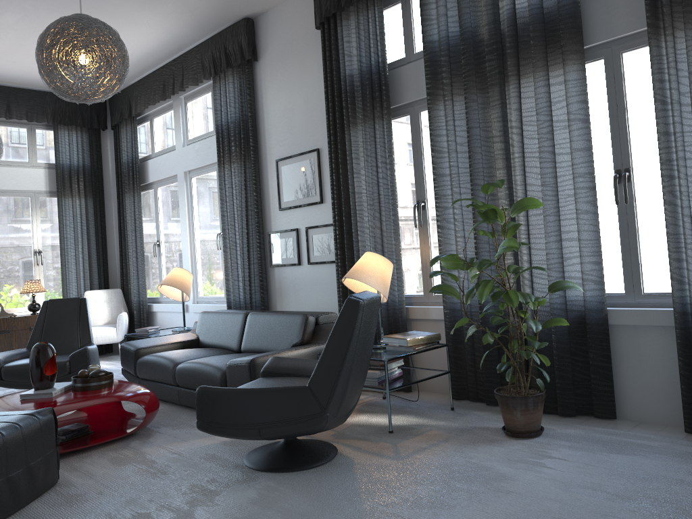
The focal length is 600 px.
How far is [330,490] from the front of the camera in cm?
257

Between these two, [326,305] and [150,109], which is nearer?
[326,305]

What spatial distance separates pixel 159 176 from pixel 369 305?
4.96 meters

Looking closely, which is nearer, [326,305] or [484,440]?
[484,440]

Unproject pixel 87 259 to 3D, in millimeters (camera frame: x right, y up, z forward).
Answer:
(-3240, -305, 7505)

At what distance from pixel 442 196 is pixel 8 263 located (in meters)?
5.55

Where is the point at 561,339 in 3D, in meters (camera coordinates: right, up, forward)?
(1.22, -0.59, 3.40)

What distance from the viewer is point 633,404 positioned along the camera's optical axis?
325 cm

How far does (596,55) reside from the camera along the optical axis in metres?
3.38

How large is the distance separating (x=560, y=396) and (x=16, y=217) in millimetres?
6451

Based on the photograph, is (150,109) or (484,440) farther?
(150,109)

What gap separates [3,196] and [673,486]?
7.22m

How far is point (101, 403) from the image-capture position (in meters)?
3.42

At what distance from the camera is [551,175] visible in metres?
3.44

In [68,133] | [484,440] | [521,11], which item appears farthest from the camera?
[68,133]

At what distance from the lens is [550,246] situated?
135 inches

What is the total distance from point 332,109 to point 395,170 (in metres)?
0.74

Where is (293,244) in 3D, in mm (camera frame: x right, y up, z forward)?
(-463, -84, 5295)

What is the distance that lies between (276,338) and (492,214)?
1.95m

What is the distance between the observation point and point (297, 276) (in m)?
5.30

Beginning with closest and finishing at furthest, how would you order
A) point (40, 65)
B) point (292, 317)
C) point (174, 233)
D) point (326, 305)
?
point (40, 65) < point (292, 317) < point (326, 305) < point (174, 233)

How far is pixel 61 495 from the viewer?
274cm

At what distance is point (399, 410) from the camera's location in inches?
150
